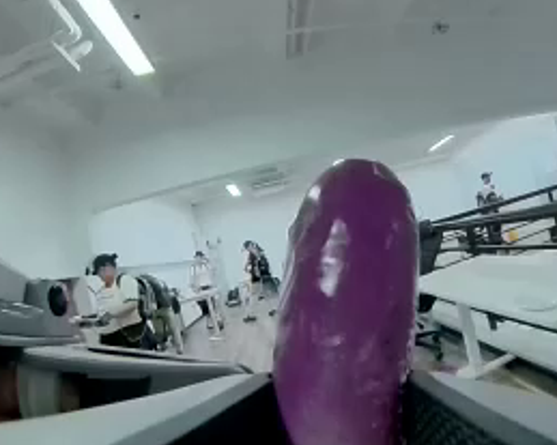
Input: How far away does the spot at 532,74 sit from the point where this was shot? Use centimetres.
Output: Roughly 361.7 centimetres
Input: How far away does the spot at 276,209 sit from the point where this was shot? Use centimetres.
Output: Roughly 729.4 centimetres
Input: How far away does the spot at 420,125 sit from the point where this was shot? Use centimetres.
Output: Roughly 370.9 centimetres
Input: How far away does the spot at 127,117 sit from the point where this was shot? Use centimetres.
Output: Roughly 386.7 centimetres
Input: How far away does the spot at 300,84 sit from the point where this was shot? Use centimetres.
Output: Roughly 378.0 centimetres
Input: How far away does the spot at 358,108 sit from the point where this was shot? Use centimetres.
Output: Roughly 375.1 centimetres
